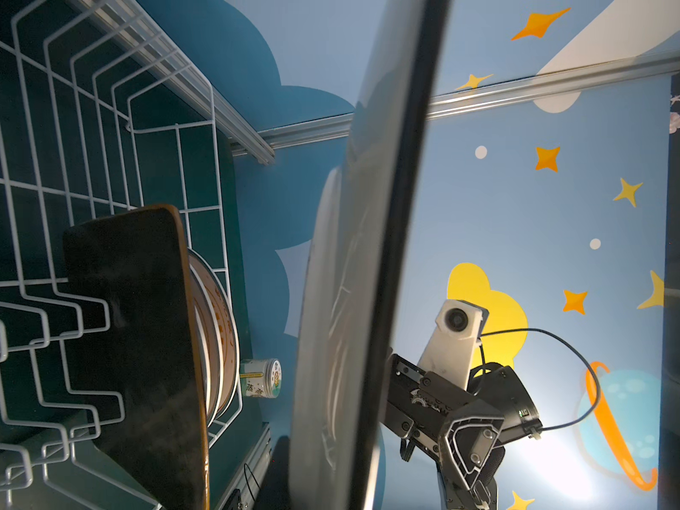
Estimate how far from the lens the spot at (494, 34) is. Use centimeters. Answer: 51.9 centimeters
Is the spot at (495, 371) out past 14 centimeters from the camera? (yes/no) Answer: yes
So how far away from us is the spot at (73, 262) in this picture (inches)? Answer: 9.5 inches
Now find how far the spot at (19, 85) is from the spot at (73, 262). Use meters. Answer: 0.153 meters
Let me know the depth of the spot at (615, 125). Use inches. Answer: 27.8 inches
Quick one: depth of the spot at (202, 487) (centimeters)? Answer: 15.6 centimeters
